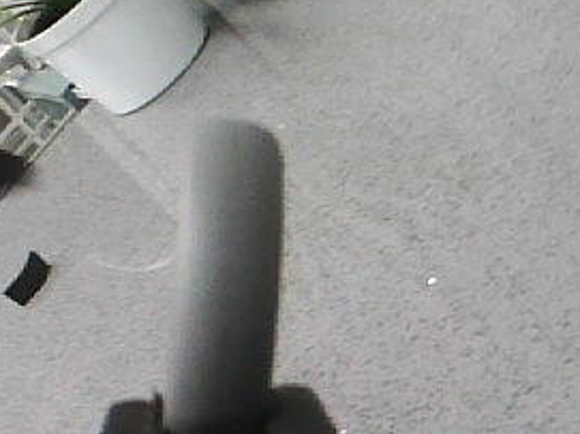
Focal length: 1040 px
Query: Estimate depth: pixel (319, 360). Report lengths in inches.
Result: 23.7 in
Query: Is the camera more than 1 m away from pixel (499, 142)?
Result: no
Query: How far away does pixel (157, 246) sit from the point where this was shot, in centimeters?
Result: 83.9 cm
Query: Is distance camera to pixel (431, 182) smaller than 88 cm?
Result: yes
